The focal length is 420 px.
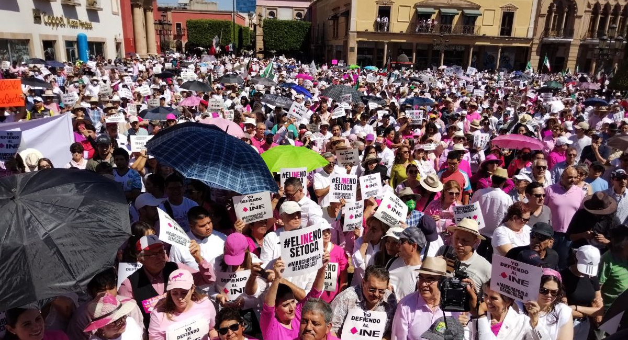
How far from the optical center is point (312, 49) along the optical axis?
2485 inches

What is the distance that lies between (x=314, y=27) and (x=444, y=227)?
63.2 m

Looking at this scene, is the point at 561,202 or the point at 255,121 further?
the point at 255,121

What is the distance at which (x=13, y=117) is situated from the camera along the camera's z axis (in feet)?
27.0

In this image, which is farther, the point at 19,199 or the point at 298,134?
the point at 298,134

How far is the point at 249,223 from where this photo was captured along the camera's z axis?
440 centimetres

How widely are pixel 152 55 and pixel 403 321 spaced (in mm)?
43646

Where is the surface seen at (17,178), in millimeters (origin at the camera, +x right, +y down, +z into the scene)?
(-2282, 66, 3248)

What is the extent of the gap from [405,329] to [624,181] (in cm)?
420

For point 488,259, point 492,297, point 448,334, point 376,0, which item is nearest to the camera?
point 448,334

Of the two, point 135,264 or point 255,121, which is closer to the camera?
point 135,264

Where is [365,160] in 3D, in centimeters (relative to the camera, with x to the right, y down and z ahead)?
(79, -14, 648)

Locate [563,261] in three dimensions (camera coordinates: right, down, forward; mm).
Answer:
(3021, 1106, 5121)

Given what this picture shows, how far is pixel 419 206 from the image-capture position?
17.8 ft

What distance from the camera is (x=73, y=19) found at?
98.7 ft

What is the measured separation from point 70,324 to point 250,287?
1346 mm

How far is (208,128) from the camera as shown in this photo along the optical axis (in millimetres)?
5145

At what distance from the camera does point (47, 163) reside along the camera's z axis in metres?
5.27

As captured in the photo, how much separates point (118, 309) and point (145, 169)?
14.2ft

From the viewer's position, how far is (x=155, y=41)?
44.4 meters

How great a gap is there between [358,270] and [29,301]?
265 cm

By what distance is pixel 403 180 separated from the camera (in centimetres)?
648

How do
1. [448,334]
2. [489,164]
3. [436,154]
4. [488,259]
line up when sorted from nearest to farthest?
[448,334], [488,259], [489,164], [436,154]
